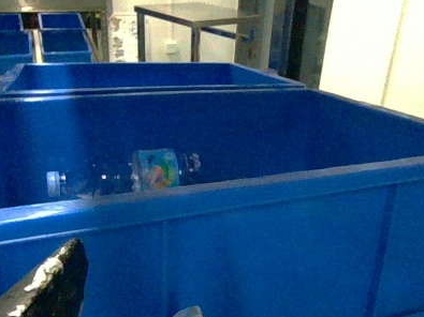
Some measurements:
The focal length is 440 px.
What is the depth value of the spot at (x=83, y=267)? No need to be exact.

10 centimetres or so.

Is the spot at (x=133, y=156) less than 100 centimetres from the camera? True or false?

true

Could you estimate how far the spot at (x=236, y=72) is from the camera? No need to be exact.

About 98 centimetres.

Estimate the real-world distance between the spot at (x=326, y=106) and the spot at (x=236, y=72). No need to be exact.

Somewhere around 34 centimetres.

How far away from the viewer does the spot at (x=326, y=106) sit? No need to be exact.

It's about 68 centimetres away.

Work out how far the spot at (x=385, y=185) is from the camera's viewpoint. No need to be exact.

Depth: 34 centimetres.

